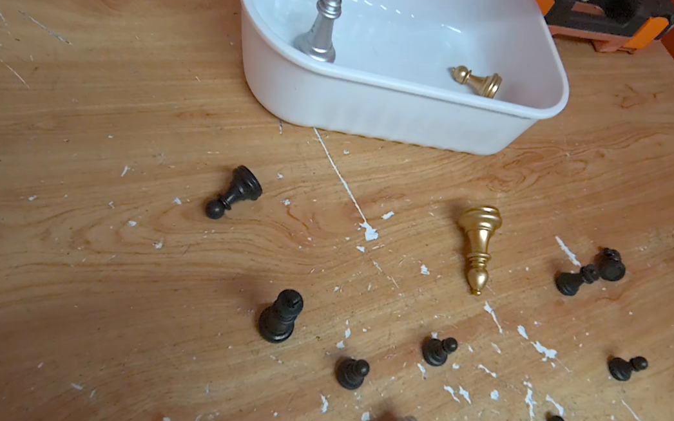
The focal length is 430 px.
Depth to the point at (645, 230), please. (in mm) ~392 millimetres
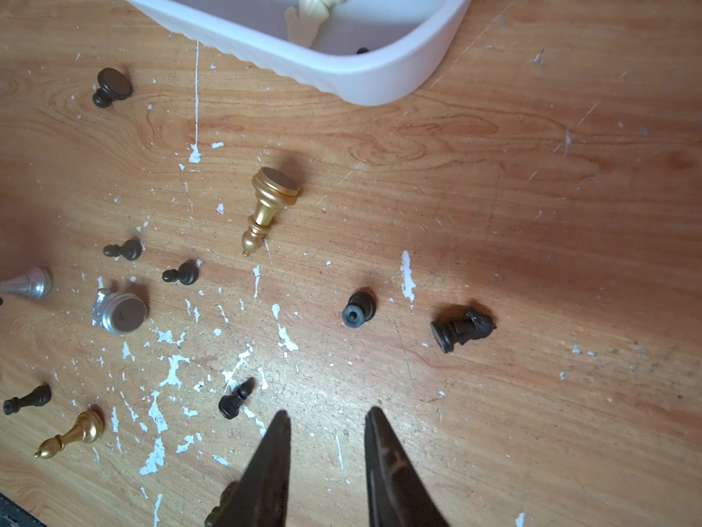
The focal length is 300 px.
Depth to the point at (259, 261), please. (in mm) ~205 millimetres
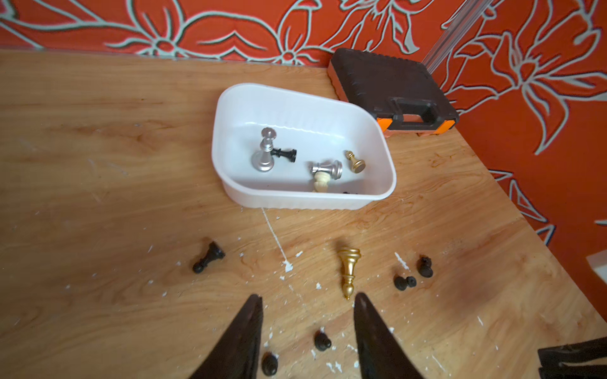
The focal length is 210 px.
Depth to the point at (153, 99), please. (in mm) ~311 millimetres
